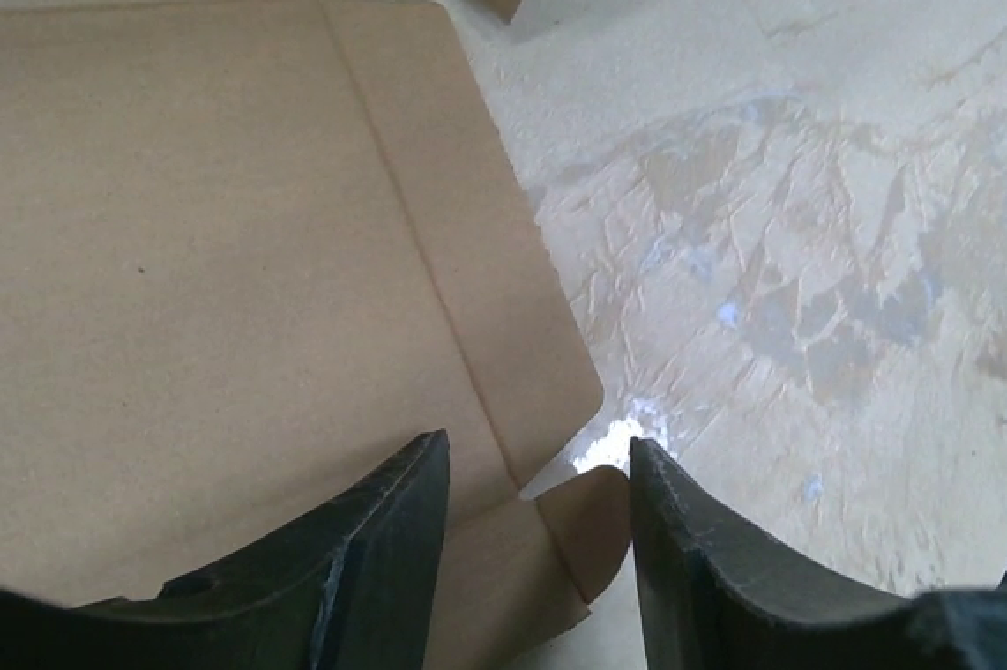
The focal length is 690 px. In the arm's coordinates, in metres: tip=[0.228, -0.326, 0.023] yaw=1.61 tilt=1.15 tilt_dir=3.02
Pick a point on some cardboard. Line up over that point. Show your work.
Cardboard: at (275, 268)
Going straight down, the gripper lands at: (518, 460)
Offset right in the image ≈ -0.057 m
Offset up in the image ≈ 0.037 m
Image right, in the arm's axes = (cos(yaw), sin(yaw)) = (cos(1.61), sin(1.61)) = (-0.039, 0.999)
Image up, in the arm's axes = (-sin(yaw), cos(yaw)) = (-0.999, -0.039)
Move = offset right × image right + offset up × image up = -0.057 × (-0.039, 0.999) + 0.037 × (-0.999, -0.039) = (-0.035, -0.058) m
Goal = tip + move = (0.228, -0.326) + (-0.035, -0.058) = (0.193, -0.384) m
Distance to move = √((-0.035)² + (-0.058)²) = 0.068 m
Lined up already (within 0.02 m)? 0.068 ≥ 0.02, so no
